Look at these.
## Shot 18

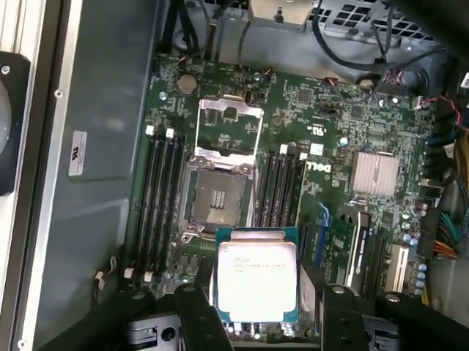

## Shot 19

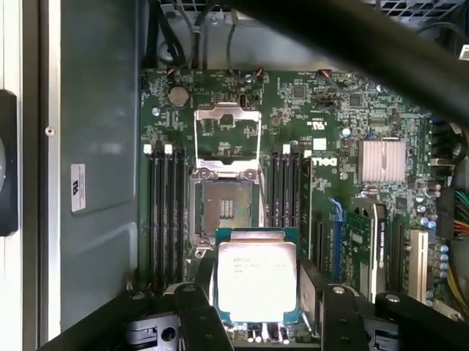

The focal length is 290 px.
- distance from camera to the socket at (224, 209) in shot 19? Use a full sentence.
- The camera sees the socket at (224, 209) in shot 19 at a depth of 29.5 centimeters.
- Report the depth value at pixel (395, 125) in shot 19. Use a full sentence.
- The scene depth at pixel (395, 125) in shot 19 is 29.8 centimeters.
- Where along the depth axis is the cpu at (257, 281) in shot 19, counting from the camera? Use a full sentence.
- The cpu at (257, 281) in shot 19 lies at roughly 15.0 centimeters from the camera.
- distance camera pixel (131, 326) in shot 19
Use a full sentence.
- Pixel (131, 326) in shot 19 lies at roughly 9.5 centimeters from the camera.
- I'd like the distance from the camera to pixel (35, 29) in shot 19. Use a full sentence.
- The camera is separated from pixel (35, 29) in shot 19 by 14.3 centimeters.
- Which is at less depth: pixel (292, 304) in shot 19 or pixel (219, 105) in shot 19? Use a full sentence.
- The nearer to the camera, of pixel (292, 304) in shot 19 and pixel (219, 105) in shot 19, is pixel (292, 304) in shot 19.
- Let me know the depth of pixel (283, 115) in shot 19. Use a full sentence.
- Pixel (283, 115) in shot 19 has a depth from the camera of 29.6 centimeters.
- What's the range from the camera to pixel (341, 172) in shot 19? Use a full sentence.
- Measured from the camera, pixel (341, 172) in shot 19 is 29.8 centimeters away.
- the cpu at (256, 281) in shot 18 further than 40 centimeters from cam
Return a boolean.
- false
